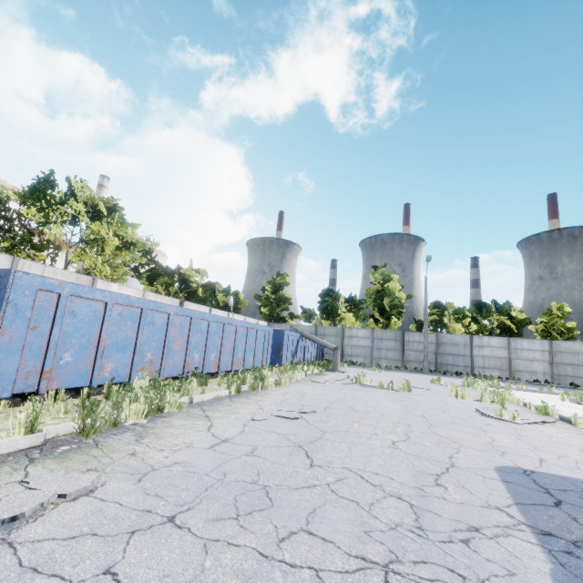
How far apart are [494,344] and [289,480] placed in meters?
29.2

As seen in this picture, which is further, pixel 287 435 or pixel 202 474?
pixel 287 435

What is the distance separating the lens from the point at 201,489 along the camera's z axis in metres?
2.88

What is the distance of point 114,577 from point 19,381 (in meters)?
4.83

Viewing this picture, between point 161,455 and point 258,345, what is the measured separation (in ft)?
34.5

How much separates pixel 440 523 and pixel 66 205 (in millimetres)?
20717

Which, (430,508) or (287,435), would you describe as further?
(287,435)

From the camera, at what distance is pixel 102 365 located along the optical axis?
6441mm

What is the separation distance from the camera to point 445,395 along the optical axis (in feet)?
38.4

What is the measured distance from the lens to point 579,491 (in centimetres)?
361

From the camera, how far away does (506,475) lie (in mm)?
3902

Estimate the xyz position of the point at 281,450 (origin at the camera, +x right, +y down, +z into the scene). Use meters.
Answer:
(-0.14, 2.25, 4.12)

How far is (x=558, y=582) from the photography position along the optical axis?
6.70 feet

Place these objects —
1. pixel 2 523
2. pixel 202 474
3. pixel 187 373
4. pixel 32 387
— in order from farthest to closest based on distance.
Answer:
1. pixel 187 373
2. pixel 32 387
3. pixel 202 474
4. pixel 2 523

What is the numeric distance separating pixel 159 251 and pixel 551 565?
203 feet

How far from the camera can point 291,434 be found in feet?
16.1

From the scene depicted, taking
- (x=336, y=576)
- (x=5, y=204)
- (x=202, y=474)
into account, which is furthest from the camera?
(x=5, y=204)

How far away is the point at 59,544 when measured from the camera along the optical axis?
200cm

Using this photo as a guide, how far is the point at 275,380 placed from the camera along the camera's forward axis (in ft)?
33.8

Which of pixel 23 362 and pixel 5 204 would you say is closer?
pixel 23 362

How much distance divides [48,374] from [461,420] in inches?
356

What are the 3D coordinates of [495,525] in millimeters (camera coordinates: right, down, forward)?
(1883, 2160, 2695)

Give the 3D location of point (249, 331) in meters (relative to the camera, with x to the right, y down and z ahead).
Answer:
(-1.89, 1.77, 13.02)
